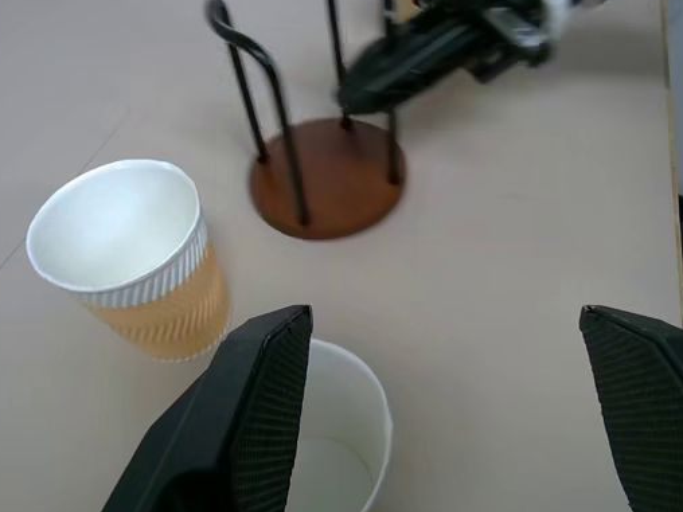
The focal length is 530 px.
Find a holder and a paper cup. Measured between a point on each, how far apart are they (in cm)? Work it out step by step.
Holder: at (348, 186), depth ≈ 34.5 cm
Paper cup: at (117, 238), depth ≈ 25.7 cm
Offset in the image plane ≈ 11.4 cm
Depth offset = 34.5 - 25.7 = 8.8 cm
Straight-line distance = √(offset in the image plane² + depth offset²) = √(11.4² + 8.8²) = 14.4 cm
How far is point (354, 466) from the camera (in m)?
0.244
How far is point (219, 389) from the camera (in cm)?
6.9
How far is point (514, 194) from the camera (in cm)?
34.7
